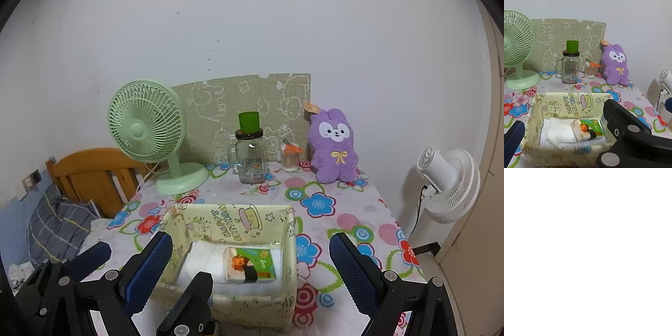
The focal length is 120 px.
1. How far from the camera would you say the folded white cloth at [560, 132] is?
a. 250 mm
b. 32 mm
c. 63 mm
d. 126 mm
a. 250 mm
2. What's the length of the vector from the folded white cloth at [560, 132] to the purple plush rabbit at [615, 67]?
a. 402 mm
b. 205 mm
a. 402 mm
3. Next: the small swab holder at [589, 70] or the yellow cartoon-print fabric basket at [568, 105], which is closer to the camera?
a. the yellow cartoon-print fabric basket
b. the small swab holder
a. the yellow cartoon-print fabric basket
4. How far is the green desk fan at [508, 49] from where the picture was taken?
a. 312 mm
b. 1495 mm
c. 683 mm
d. 142 mm
a. 312 mm
5. How far is the point at [653, 33] from me, looking through this camera?
a. 1355 mm
b. 635 mm
b. 635 mm
6. Can you tell if the purple plush rabbit at [615, 67] is closer to the camera than the point at [631, 79]?
a. Yes
b. No
a. Yes
7. The green-and-orange tissue pack at [589, 127] — depth?
a. 152 mm
b. 85 mm
c. 270 mm
c. 270 mm
